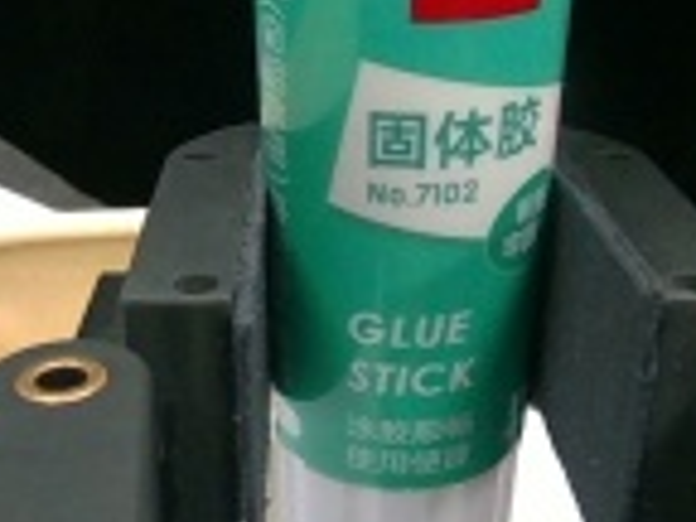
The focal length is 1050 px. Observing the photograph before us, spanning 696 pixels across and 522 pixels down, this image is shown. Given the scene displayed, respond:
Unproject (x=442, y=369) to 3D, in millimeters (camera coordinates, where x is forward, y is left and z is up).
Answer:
(91, -8, -9)

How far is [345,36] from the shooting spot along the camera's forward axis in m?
0.076

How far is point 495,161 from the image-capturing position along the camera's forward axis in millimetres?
84

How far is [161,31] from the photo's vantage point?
3.955 feet

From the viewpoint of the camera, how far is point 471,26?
0.077 m

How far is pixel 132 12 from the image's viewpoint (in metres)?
1.217

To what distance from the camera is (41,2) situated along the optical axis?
1.308 m

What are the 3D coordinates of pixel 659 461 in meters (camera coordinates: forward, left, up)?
(0.073, -0.022, -0.014)

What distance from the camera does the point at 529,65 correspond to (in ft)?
0.265

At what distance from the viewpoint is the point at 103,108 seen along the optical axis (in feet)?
4.281

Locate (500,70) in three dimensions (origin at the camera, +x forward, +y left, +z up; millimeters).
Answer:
(79, -11, 14)

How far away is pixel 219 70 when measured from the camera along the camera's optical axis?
117.1 centimetres
